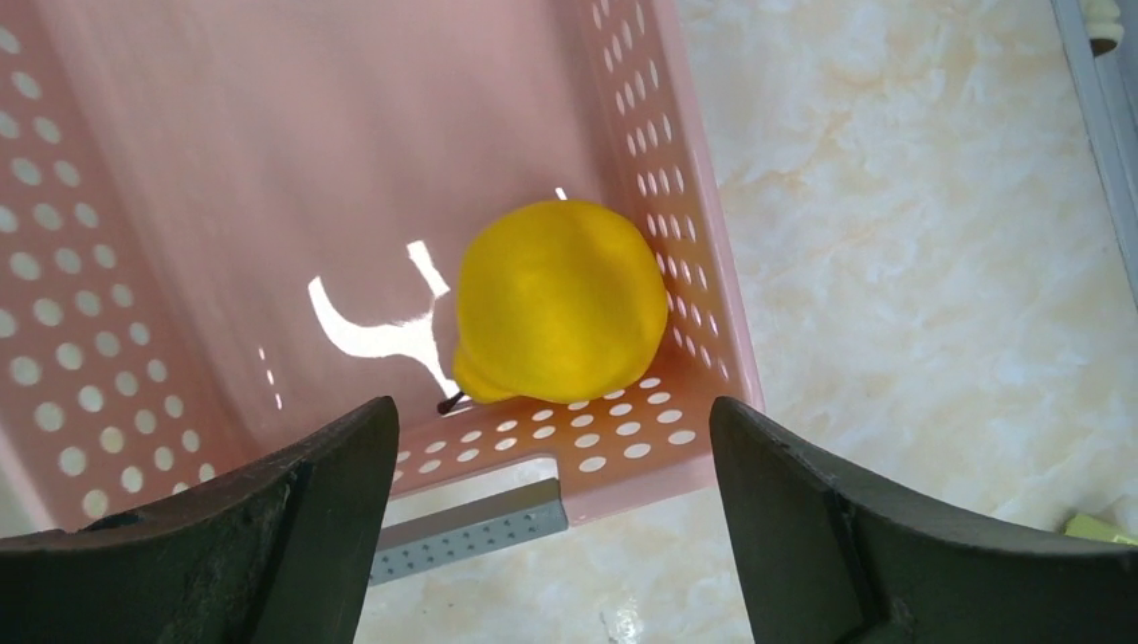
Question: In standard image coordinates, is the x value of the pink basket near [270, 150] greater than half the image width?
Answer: no

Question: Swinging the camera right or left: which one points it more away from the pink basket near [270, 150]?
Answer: right

